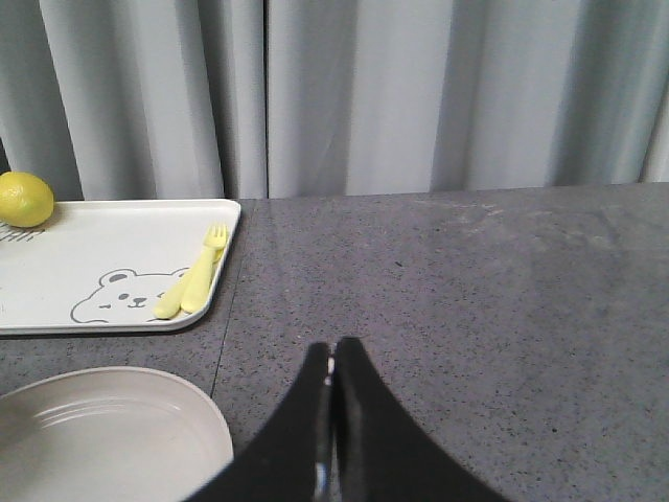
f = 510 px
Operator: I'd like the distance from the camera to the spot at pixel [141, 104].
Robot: I'd say 0.672 m.
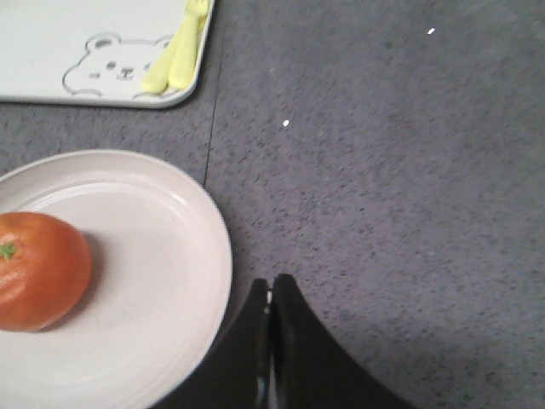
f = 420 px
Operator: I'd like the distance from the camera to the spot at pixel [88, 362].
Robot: I'd say 0.257 m.
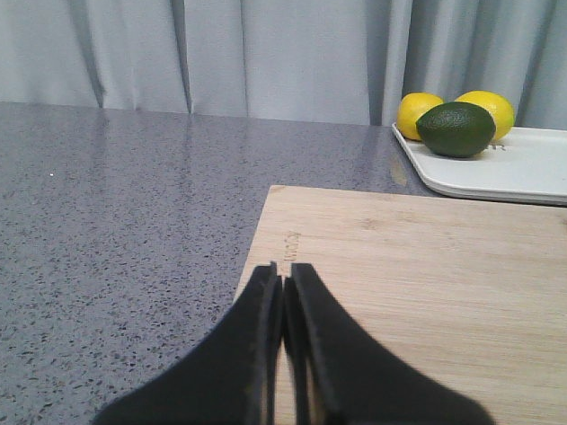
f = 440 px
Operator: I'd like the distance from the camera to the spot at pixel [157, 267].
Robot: I'd say 0.284 m.
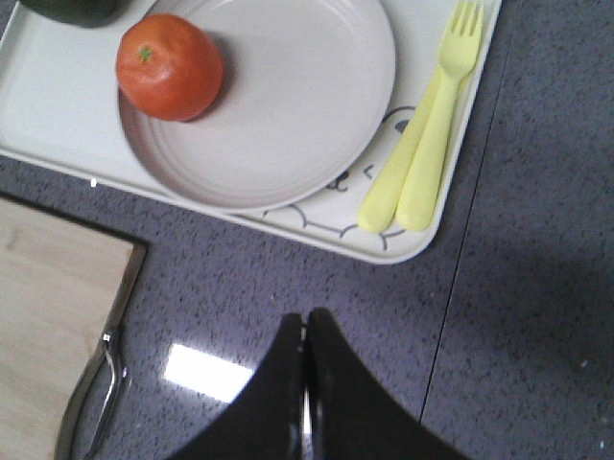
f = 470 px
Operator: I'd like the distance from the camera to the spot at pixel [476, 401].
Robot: I'd say 0.283 m.
